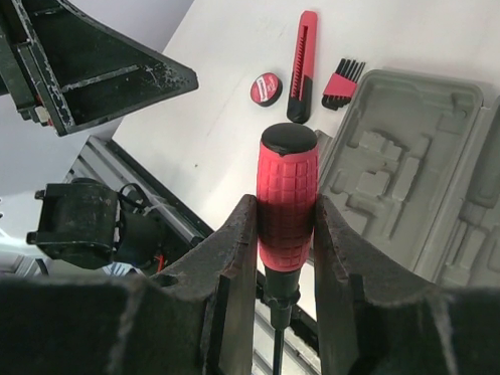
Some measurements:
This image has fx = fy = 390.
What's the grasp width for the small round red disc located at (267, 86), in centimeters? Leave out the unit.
4.2
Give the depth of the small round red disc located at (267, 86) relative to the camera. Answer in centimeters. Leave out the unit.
49.5
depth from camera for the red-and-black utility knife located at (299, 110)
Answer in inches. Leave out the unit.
17.4
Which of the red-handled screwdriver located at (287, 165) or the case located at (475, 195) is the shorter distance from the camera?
red-handled screwdriver
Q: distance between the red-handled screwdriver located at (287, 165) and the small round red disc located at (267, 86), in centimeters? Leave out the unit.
38.2
